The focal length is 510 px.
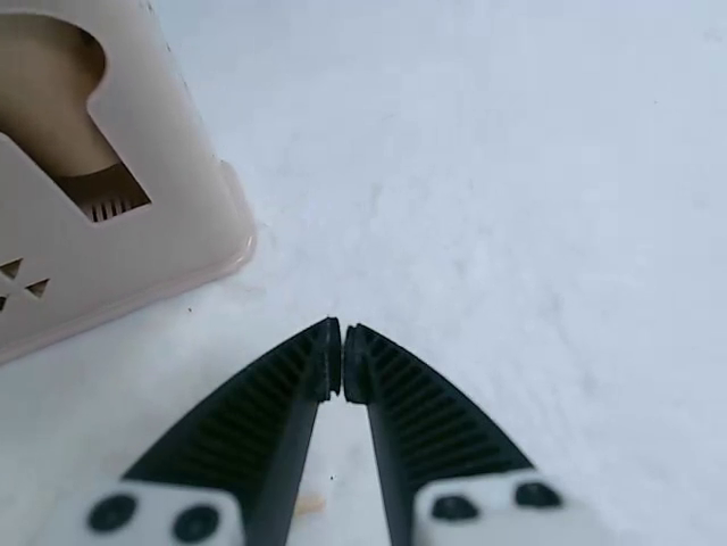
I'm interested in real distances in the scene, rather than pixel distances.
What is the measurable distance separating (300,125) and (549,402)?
7.69 inches

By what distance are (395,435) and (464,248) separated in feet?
0.520

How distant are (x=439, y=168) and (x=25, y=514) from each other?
0.780 ft

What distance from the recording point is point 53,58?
0.435 feet

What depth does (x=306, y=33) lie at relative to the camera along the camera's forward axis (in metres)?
0.338

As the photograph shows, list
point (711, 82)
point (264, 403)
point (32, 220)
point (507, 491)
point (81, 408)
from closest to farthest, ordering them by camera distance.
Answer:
point (507, 491), point (264, 403), point (32, 220), point (81, 408), point (711, 82)

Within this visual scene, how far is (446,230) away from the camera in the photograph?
9.82 inches

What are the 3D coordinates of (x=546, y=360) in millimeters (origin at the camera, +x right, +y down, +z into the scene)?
(78, 39, 213)

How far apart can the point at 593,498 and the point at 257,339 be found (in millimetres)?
146

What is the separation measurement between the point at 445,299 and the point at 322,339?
11.2 centimetres

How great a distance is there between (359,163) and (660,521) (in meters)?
0.203

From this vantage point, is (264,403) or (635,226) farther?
(635,226)

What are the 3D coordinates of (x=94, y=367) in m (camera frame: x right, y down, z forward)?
(-0.117, 0.046, 0.231)

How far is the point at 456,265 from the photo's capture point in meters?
0.239

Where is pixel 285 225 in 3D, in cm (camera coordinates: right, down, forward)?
(-3.6, -2.0, 26.1)

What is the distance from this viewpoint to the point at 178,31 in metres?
0.356

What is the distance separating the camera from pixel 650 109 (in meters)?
0.274

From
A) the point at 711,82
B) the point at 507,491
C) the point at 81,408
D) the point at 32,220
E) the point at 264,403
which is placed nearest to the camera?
the point at 507,491

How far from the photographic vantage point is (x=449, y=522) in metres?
0.073

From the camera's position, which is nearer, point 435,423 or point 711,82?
point 435,423

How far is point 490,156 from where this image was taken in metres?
0.270

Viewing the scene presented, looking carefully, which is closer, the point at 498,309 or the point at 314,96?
the point at 498,309

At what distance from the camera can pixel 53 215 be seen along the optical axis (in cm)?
17.5
